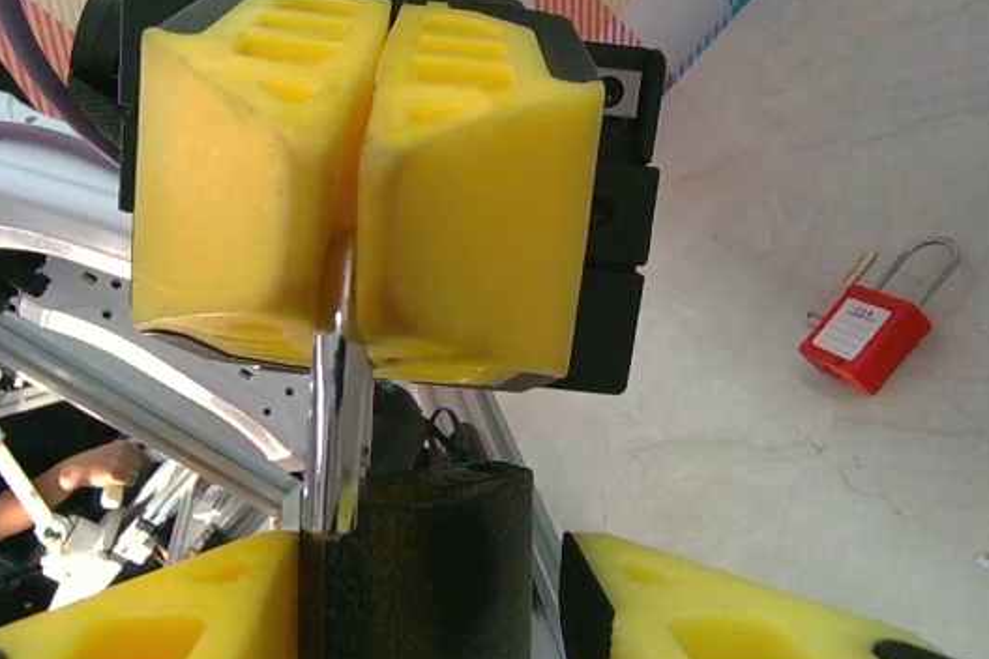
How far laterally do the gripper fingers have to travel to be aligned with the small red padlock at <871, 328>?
Right: 214mm
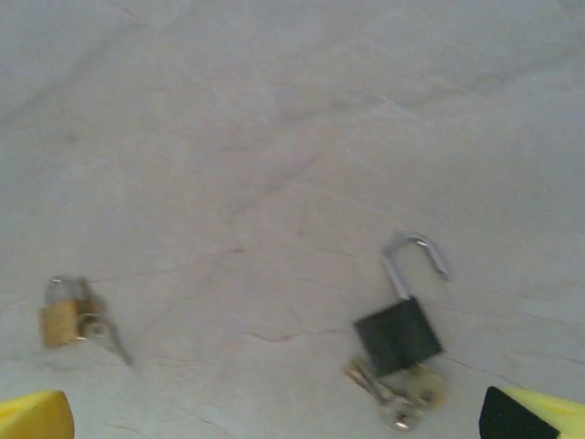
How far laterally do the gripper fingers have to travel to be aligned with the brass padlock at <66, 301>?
Left: 123mm
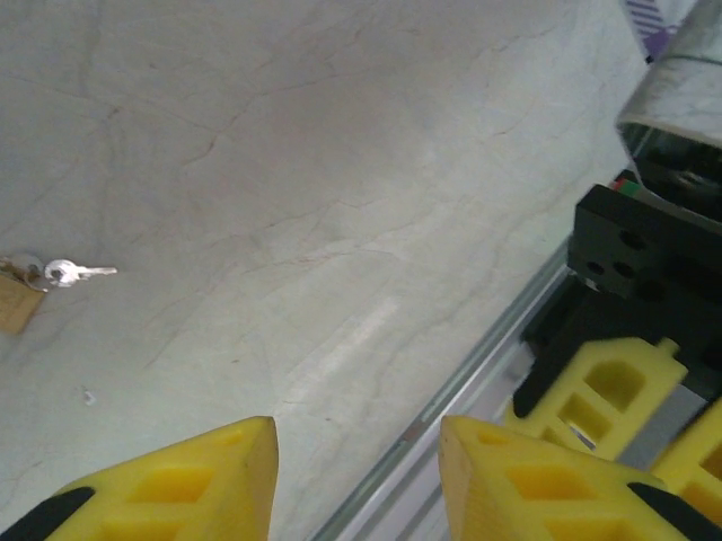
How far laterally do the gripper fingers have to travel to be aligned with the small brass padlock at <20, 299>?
Left: 168mm
